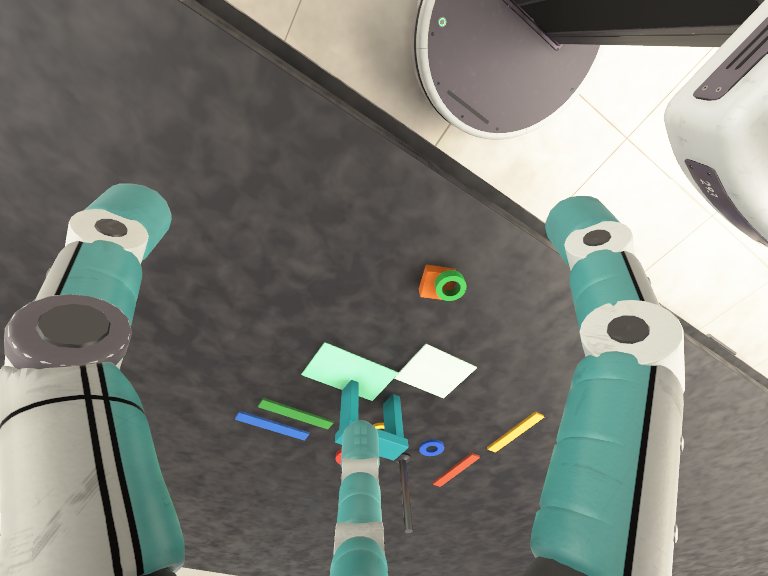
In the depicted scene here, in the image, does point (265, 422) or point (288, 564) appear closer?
point (265, 422)

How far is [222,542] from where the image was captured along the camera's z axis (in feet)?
4.067

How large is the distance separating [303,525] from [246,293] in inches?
37.58

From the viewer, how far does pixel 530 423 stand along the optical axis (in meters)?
0.900

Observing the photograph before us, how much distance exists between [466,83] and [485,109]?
9.3 centimetres

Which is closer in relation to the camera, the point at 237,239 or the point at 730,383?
the point at 237,239

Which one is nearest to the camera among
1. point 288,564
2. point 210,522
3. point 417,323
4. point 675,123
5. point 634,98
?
point 675,123

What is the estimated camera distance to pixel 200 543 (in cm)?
123.7

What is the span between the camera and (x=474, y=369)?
2.555ft

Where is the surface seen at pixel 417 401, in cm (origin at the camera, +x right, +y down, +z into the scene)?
(7.9, 26.8, 84.3)

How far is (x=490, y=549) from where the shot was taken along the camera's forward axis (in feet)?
4.518

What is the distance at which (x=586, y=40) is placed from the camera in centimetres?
80.6

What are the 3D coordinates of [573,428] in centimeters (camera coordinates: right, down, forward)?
(2.9, 2.1, 5.5)

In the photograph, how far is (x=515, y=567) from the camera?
1500 mm

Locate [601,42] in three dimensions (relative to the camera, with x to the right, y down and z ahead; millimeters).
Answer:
(466, -526, 763)

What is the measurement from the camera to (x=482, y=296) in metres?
0.673

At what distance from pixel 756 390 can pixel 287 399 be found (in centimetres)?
113.7

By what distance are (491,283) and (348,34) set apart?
0.971 m

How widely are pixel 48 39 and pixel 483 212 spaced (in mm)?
606

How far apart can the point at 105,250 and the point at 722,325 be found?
2650 mm

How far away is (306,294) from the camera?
2.142 ft

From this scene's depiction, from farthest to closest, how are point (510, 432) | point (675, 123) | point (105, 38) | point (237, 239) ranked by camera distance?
point (510, 432) > point (237, 239) > point (105, 38) > point (675, 123)
